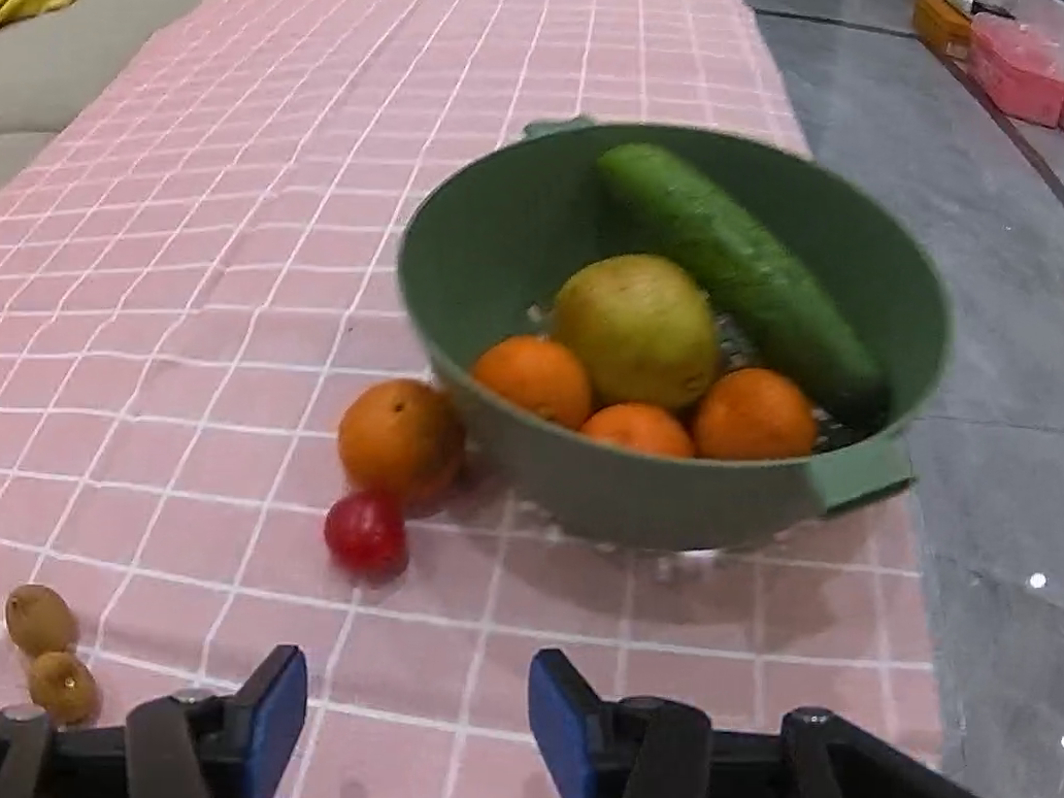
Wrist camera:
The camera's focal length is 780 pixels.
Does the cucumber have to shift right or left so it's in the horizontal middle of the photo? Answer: Left.
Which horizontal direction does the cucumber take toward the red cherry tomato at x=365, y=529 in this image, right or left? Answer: Left.
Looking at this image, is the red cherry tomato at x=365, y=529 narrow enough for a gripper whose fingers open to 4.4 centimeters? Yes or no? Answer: Yes.
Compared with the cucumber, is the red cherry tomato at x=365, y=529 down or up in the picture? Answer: Down.
